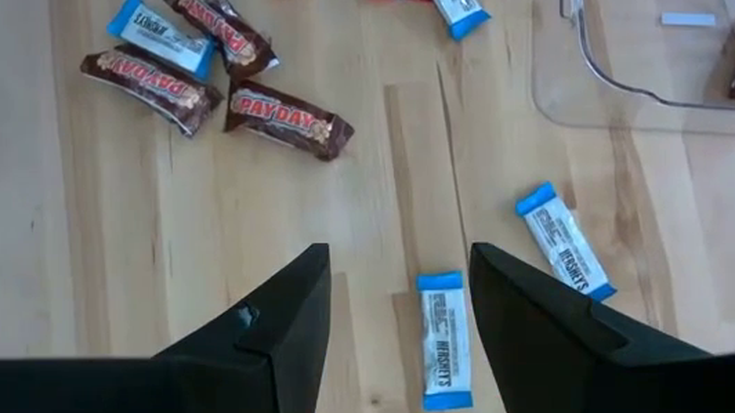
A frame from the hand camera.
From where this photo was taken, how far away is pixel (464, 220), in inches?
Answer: 13.1 in
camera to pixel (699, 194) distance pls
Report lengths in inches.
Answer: 13.0 in
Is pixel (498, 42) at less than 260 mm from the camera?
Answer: no
